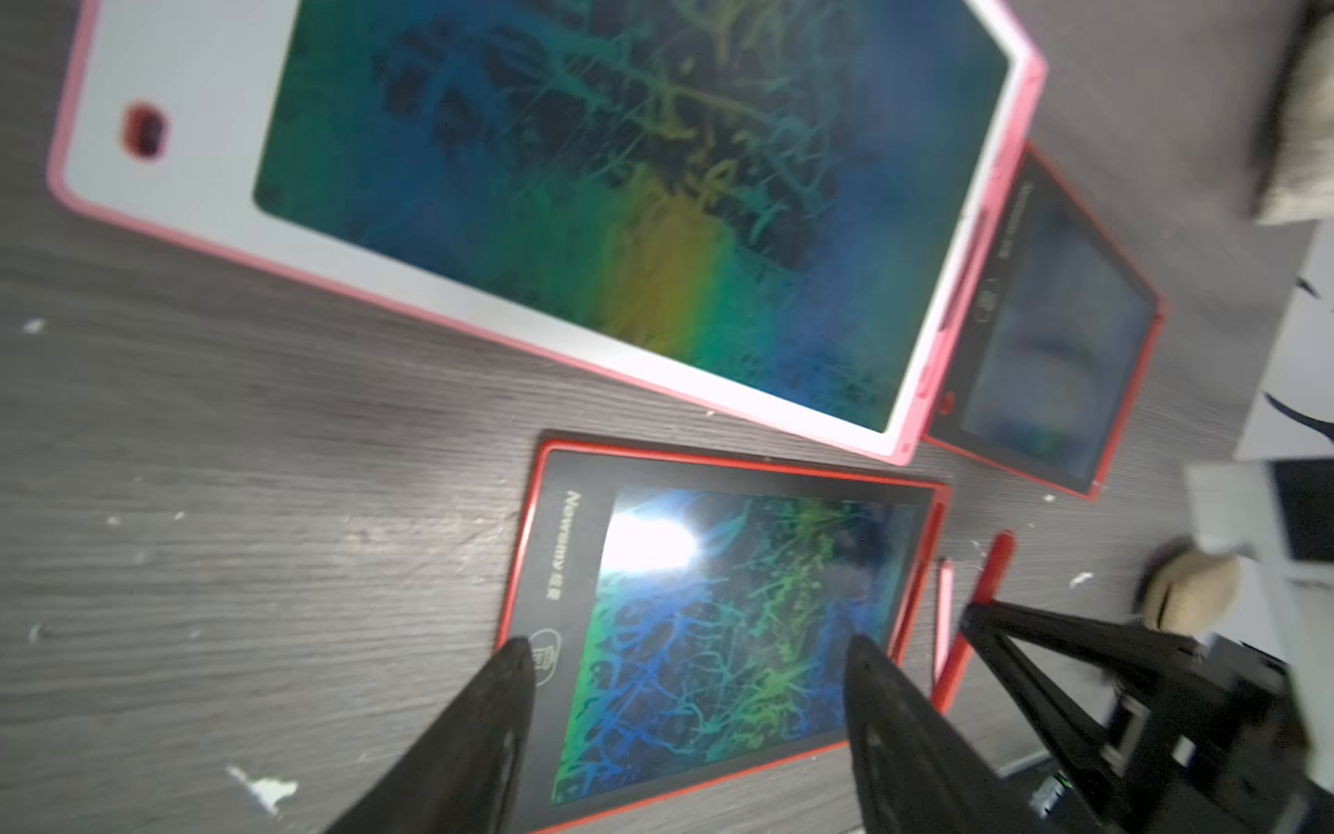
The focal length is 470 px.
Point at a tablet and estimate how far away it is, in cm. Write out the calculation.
Pixel: (701, 577)
Opposite edges: (698, 787), (735, 460)
Size in the image = √((735 − 698)² + (787 − 460)²) = 329 px
True size ≈ 13.9 cm
Depth = focal length × true size ÷ size in the image = 470 × 13.9 ÷ 329 = 19.9 cm
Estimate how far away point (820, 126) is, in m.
0.168
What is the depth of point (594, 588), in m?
0.163
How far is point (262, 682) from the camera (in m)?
0.125
